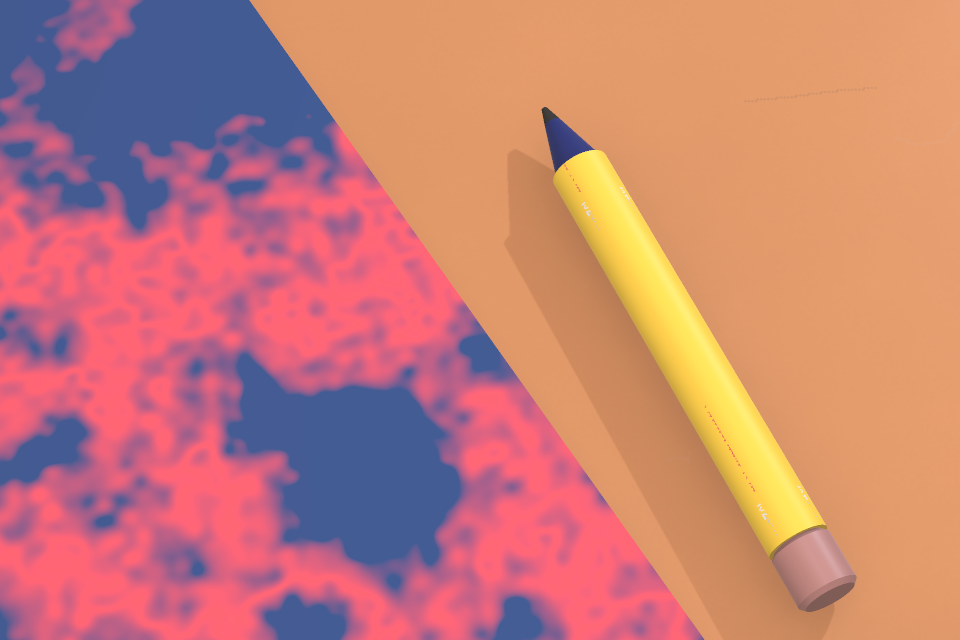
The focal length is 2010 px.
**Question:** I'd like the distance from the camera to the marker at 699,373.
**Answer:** 38.5 cm.

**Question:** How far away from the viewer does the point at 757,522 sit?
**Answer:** 37.4 cm.

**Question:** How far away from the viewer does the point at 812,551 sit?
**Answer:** 36.8 cm.

